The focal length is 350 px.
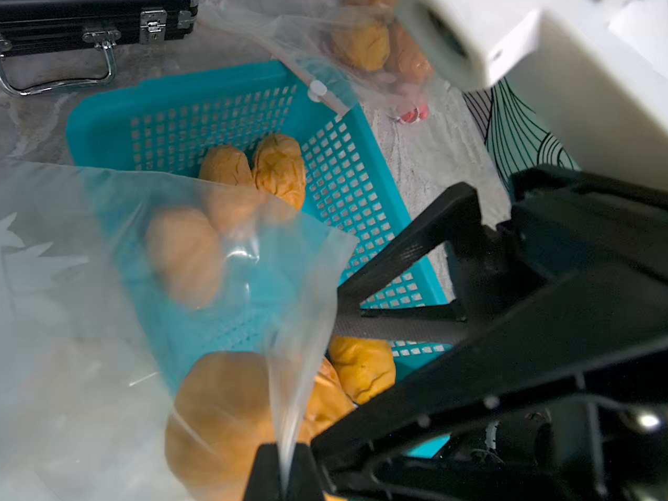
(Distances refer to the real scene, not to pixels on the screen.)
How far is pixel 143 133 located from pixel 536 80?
0.927ft

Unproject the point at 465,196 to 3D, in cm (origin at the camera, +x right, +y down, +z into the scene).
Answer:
(5.0, -1.9, 14.7)

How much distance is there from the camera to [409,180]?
0.54 metres

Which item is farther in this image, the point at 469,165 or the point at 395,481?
the point at 469,165

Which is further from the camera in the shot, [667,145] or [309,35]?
[309,35]

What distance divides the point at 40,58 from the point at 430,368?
1.425ft

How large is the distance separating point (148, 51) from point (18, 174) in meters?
0.20

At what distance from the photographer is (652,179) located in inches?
4.11

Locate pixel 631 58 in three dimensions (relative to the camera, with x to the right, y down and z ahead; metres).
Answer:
(0.061, -0.037, 0.085)

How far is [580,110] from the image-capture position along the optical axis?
10.2 cm

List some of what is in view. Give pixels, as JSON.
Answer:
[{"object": "clear zipper bag", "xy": [43, 342]}]

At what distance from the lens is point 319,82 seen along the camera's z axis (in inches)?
12.98

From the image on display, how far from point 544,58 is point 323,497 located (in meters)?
0.11

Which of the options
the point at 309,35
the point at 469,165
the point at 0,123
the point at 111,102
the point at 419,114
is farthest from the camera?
the point at 469,165

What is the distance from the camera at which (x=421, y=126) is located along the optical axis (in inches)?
22.99

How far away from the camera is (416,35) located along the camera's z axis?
10.2 centimetres

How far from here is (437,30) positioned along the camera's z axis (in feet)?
0.31

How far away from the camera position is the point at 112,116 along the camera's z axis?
24.5 centimetres
